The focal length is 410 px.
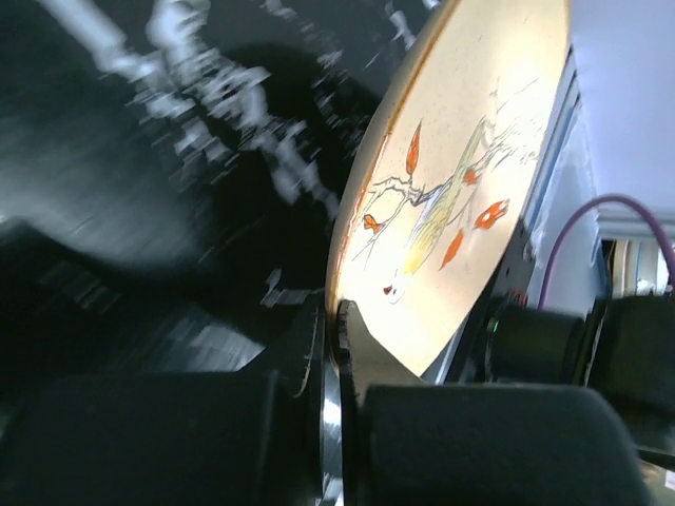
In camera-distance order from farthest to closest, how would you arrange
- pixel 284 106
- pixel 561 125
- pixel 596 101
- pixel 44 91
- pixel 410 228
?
pixel 596 101, pixel 561 125, pixel 410 228, pixel 284 106, pixel 44 91

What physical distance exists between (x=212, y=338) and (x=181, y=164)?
0.207 ft

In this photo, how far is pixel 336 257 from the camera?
0.116 meters

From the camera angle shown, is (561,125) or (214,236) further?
(561,125)

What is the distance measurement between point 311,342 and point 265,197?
0.080 m

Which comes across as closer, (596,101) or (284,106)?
(284,106)

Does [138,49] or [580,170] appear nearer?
[138,49]

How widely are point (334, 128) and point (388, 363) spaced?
0.420 feet

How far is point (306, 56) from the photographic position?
169 millimetres

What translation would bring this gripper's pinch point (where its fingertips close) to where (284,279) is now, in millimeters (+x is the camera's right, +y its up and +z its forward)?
(-21, 10, 25)

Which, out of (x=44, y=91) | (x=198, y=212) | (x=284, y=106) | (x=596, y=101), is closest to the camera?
(x=44, y=91)

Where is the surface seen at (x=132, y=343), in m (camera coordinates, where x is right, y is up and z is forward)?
(-0.066, -0.028, 0.131)

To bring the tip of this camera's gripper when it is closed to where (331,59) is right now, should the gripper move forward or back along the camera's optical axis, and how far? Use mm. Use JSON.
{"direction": "forward", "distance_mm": 30}

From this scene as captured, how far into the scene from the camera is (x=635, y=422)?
223mm

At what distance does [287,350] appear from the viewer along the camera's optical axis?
93 millimetres

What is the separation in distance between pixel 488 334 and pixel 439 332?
0.262 feet

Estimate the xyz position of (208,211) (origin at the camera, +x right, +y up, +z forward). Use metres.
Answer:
(-0.046, 0.016, 0.145)

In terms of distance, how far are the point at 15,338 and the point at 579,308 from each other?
60.9 cm

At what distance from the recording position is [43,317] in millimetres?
112

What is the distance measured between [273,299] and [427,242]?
0.280ft

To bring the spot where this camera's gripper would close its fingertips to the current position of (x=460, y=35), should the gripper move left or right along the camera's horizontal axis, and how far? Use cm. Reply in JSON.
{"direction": "right", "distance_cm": 4.4}

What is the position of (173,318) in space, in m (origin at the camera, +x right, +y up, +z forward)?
(-0.057, -0.021, 0.140)

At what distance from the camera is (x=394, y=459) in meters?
0.031

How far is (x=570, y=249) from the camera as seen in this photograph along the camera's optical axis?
0.488m

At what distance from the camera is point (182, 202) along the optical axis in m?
0.138

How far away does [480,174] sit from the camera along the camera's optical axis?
8.94 inches

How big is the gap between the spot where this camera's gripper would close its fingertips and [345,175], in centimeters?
7.3
